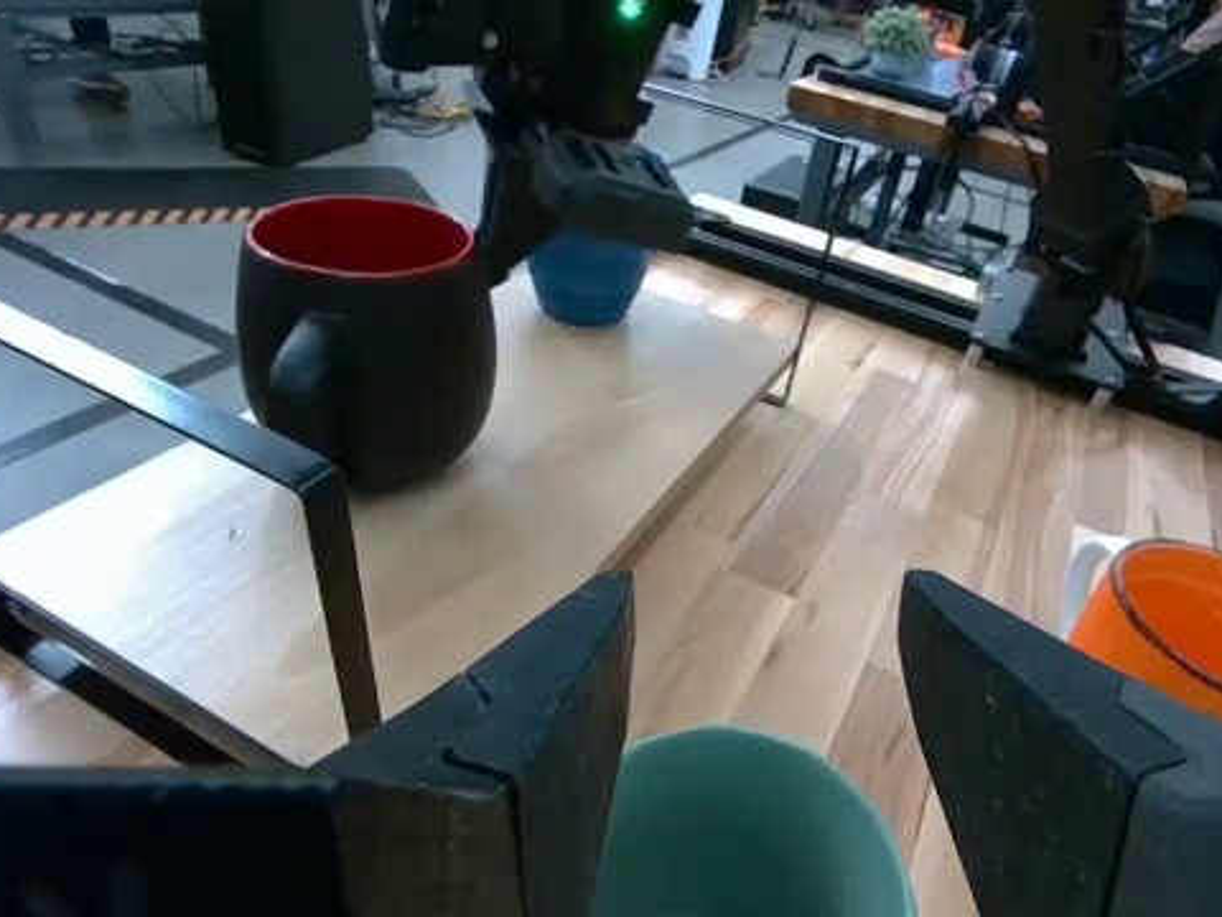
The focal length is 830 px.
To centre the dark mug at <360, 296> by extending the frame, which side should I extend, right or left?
left

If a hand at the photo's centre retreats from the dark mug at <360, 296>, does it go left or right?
right

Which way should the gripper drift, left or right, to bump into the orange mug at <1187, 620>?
right

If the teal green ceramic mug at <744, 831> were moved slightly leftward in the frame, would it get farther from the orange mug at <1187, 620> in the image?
yes

